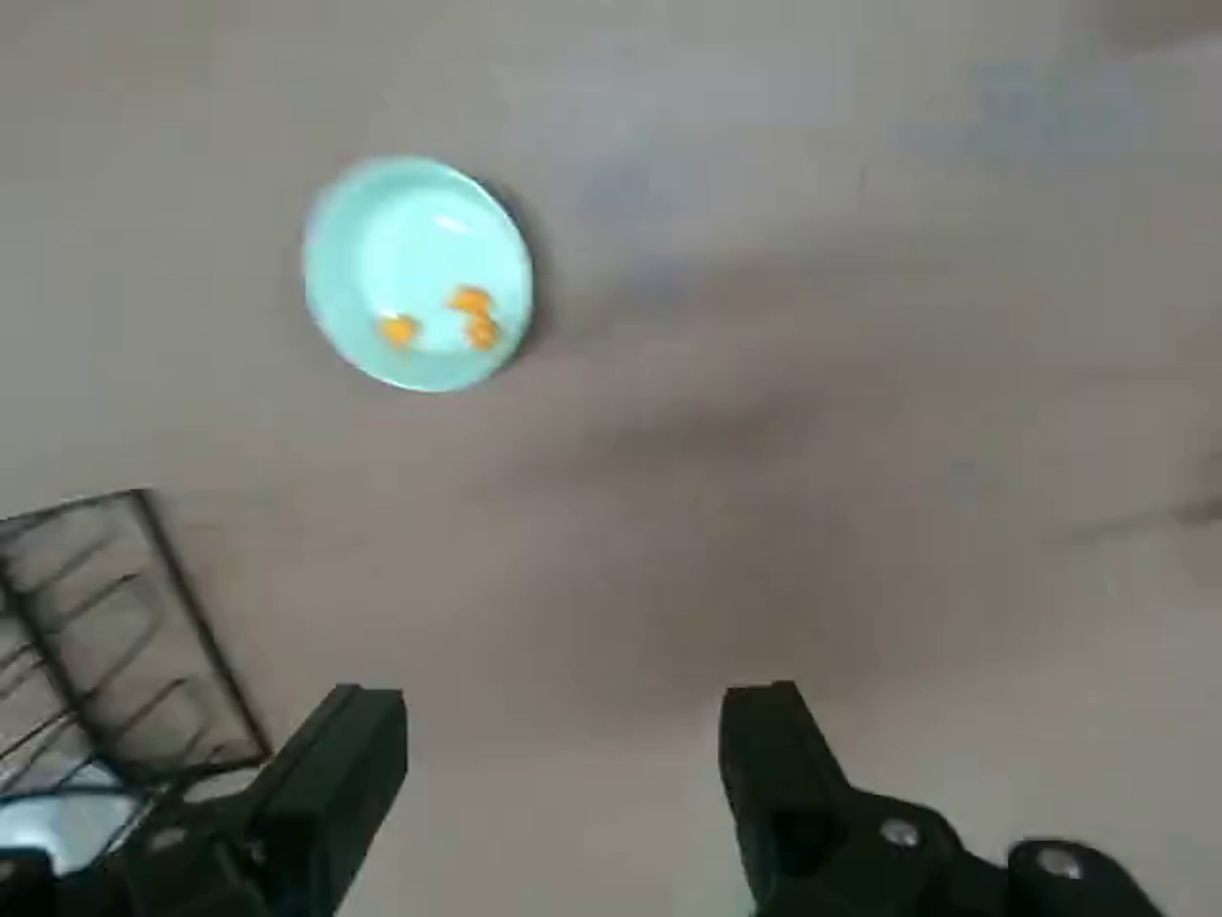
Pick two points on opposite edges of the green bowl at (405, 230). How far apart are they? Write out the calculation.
True span ≈ 12.3 cm
Edge pixels: (418, 159), (418, 390)
Span in pixels = 390 - 159 = 231 px
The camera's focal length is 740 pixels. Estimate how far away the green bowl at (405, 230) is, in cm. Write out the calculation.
Depth = focal length * true span / span in pixels = 740 * 12.3 / 231 = 39.4 cm
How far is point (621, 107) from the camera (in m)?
0.40
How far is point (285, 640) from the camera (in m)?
0.53
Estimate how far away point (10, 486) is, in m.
0.50
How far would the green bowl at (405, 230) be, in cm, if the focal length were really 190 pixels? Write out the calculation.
Depth = focal length * true span / span in pixels = 190 * 12.3 / 231 = 10.1 cm
